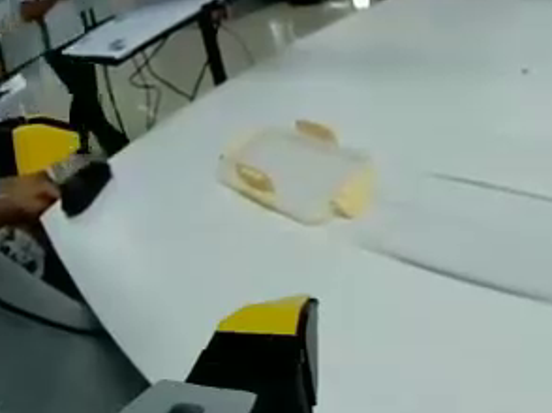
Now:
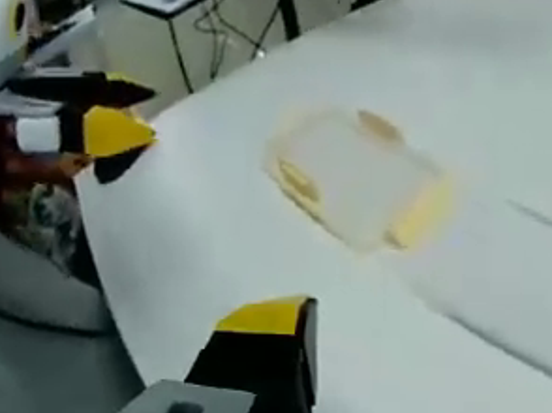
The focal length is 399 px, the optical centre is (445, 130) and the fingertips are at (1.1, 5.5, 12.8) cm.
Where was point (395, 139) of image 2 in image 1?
[329, 140]
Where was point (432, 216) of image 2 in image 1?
[373, 192]
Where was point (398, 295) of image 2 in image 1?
[351, 251]
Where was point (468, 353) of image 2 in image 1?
[422, 285]
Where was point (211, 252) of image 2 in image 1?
[184, 252]
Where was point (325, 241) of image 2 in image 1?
[281, 222]
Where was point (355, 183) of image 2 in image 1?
[301, 176]
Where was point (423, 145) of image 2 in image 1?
[357, 145]
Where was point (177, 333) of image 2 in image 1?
[165, 323]
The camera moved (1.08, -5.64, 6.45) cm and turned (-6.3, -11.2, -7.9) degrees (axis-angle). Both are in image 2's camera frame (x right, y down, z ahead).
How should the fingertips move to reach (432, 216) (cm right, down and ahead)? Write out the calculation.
Same point in image 1: (373, 192)
Lens distortion: small
With the camera's turn undone = (373, 192) rotated by (6.3, 11.2, 7.9) degrees = (447, 142)
Shift in y = 142 − 216 = -74 px
Pixels from centre = 142 − 130 = 12 px
Depth = (focal length × move down − pixels from centre × move ahead) / shift = (399 × (-5.64) − 12 × 6.45) / (-74) = (-2250.36 − 77.4) / (-74) = -2327.76 / (-74) = 31.5 cm
Right of the camera = (x − centre x) × depth / focal length = (432 − 445) × 31.5 / 399 = -1.0 cm
Down from the camera = (y − centre y) × depth / focal length = (216 − 130) × 31.5 / 399 = 6.8 cm
From the fingertips = (right, down, depth) − fingertips = (-1.0, 6.8, 31.5) − (1.1, 5.5, 12.8) = (-2.1, 1.3, 18.7) cm
Between the fingers? no
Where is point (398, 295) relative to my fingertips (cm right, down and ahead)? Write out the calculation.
Same point in image 1: (351, 251)
Lens distortion: large, but it has little effect on this depth
With the camera's turn undone = (351, 251) rotated by (6.3, 11.2, 7.9) degrees = (420, 194)
Shift in y = 194 − 295 = -101 px
Pixels from centre = 194 − 130 = 64 px
Depth = (focal length × move down − pixels from centre × move ahead) / shift = (399 × (-5.64) − 64 × 6.45) / (-101) = (-2250.36 − 412.8) / (-101) = -2663.16 / (-101) = 26.4 cm
Right of the camera ≈ -3.3 cm
Down from the camera ≈ 11.6 cm
From the fingertips = (right, down, depth) − fingertips = (-3.3, 11.6, 26.4) − (1.1, 5.5, 12.8) = (-4.4, 6.1, 13.6) cm
Between the fingers? no
